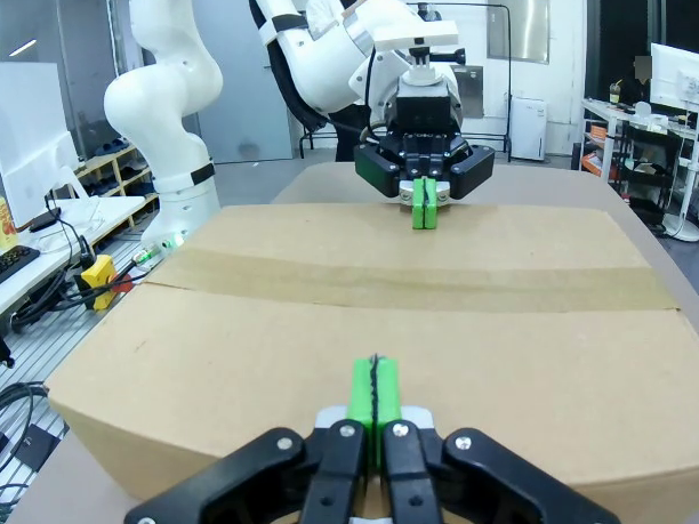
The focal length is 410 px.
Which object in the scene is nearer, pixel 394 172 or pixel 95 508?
pixel 95 508

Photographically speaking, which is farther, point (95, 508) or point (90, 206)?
point (90, 206)

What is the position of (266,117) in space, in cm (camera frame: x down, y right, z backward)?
(-138.9, -79.2, -367.9)

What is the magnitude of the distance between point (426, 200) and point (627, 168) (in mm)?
2552

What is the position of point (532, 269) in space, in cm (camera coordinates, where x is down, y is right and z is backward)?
(0.5, 11.2, -23.2)

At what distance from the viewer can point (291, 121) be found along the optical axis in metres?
3.787

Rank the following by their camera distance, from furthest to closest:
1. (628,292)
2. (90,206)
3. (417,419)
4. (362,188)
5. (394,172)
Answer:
(90,206), (362,188), (394,172), (628,292), (417,419)

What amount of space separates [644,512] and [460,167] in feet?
0.893

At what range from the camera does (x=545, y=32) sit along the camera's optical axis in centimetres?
305.2

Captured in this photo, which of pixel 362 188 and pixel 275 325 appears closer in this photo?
pixel 275 325

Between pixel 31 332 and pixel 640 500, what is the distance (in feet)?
2.936

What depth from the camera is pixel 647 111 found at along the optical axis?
79.63 inches

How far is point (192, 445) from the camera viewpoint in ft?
0.440

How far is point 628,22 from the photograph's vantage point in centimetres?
268.4

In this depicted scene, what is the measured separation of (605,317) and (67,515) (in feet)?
1.184

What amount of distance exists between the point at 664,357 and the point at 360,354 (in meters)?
0.145

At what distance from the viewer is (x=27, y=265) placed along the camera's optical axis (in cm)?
71.7

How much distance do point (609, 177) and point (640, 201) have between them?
0.961ft

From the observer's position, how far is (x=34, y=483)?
21.3cm

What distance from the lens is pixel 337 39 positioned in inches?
17.70

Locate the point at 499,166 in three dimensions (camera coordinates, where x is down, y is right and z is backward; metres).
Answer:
(-0.186, 0.290, -0.737)

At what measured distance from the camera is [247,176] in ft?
11.721

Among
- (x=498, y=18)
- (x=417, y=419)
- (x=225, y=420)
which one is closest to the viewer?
(x=417, y=419)
